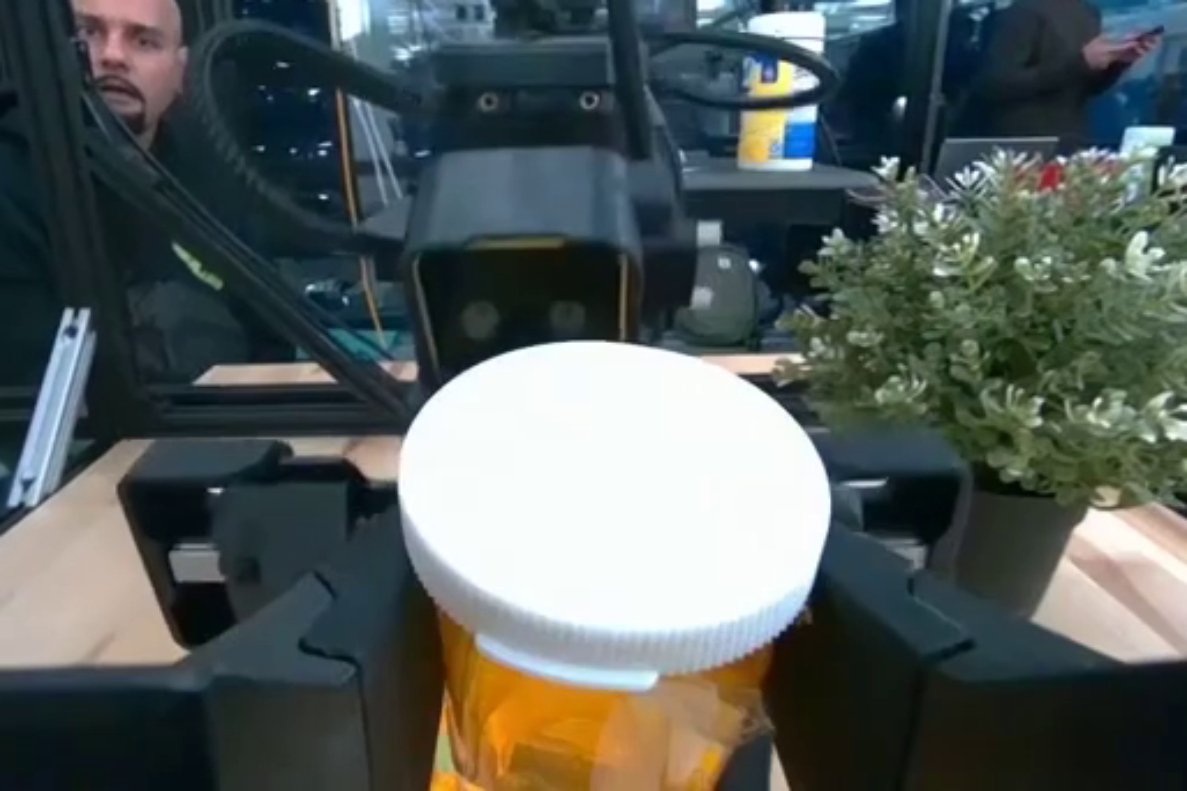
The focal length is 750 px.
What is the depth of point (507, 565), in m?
0.067
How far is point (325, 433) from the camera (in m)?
0.604
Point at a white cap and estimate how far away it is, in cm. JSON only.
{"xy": [609, 514], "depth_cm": 7.2}
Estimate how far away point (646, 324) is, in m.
0.160
